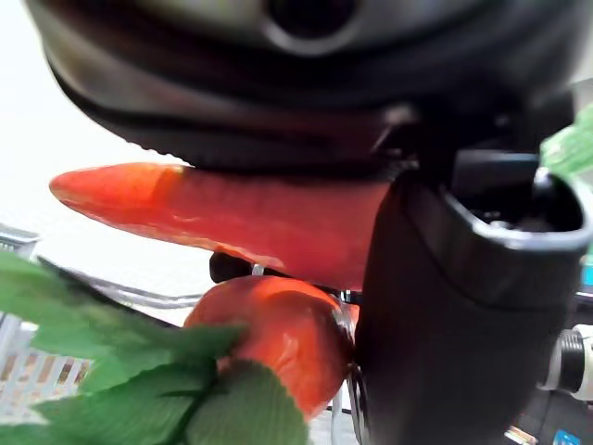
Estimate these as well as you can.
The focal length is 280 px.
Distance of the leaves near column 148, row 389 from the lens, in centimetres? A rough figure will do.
6 cm

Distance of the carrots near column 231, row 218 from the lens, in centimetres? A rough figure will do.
8 cm

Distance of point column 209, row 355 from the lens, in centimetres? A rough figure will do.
7 cm

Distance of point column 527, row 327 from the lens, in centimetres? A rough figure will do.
4 cm

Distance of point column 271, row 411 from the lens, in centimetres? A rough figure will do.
6 cm

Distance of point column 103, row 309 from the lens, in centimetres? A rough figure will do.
9 cm

